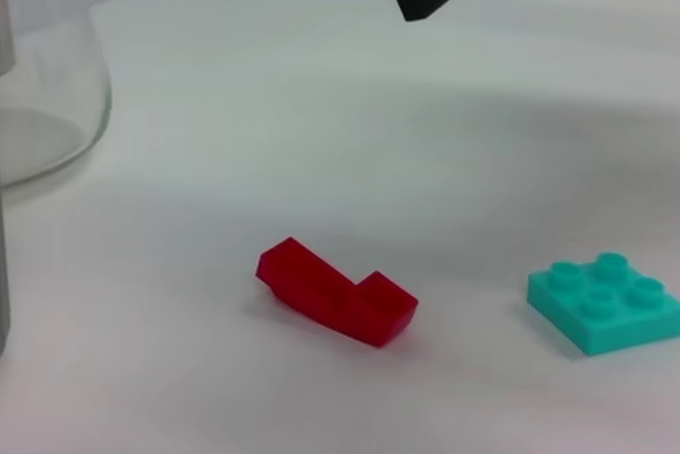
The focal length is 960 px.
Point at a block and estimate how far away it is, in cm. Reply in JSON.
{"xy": [337, 290], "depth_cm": 29.0}
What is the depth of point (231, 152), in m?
0.42
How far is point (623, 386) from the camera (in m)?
0.26
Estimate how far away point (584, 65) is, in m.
0.52
